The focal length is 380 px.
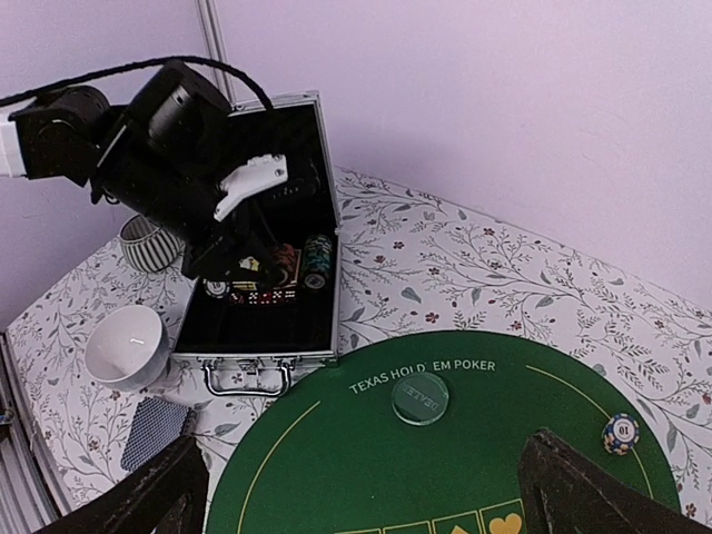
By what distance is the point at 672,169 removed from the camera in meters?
0.351

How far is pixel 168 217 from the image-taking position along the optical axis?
0.294 m

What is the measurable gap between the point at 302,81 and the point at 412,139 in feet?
0.826

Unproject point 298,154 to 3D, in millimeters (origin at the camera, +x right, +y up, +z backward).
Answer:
(-74, 139, -460)

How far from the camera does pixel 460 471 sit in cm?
31.9

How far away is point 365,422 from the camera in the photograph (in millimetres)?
369

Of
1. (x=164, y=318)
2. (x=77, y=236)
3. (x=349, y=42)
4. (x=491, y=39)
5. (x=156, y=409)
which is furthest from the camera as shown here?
(x=77, y=236)

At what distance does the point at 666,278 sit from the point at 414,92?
48.0 cm

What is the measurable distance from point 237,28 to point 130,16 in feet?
0.758

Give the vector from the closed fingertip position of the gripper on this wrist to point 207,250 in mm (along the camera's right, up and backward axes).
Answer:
(-130, 64, -214)

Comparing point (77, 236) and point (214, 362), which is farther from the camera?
point (77, 236)

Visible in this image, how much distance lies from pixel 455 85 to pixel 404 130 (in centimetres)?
13.0

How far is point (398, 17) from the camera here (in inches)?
18.54

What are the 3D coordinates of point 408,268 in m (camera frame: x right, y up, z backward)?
(0.071, -0.006, -0.527)

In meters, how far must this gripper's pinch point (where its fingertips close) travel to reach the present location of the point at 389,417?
0.298

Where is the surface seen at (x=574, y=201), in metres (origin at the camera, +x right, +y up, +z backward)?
(0.311, 0.089, -0.478)

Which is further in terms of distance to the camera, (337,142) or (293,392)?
(337,142)

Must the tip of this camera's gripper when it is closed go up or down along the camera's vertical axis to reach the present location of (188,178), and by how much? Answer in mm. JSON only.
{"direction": "up", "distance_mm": 125}

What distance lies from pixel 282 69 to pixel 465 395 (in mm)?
659

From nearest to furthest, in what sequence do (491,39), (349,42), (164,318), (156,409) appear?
(156,409)
(491,39)
(164,318)
(349,42)

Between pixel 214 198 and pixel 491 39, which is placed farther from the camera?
pixel 491 39

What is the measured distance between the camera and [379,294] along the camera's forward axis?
19.59 inches

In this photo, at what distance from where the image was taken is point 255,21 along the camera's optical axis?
630mm

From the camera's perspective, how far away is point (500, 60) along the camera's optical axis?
1.396 feet

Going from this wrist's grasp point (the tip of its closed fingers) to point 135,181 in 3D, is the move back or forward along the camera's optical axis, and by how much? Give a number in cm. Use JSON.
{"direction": "forward", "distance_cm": 16.9}

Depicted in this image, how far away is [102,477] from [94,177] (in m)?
0.338

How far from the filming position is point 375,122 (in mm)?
625
